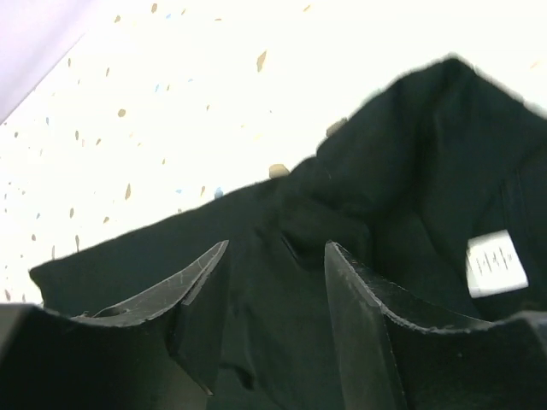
Horizontal centring requires the white label at (497, 272) to move toward the left.
The vertical direction in the picture that takes the white label at (497, 272) to the black cloth at (438, 166) is up.
Horizontally, the gripper falls on this side of the black cloth at (438, 166) in the photo: left
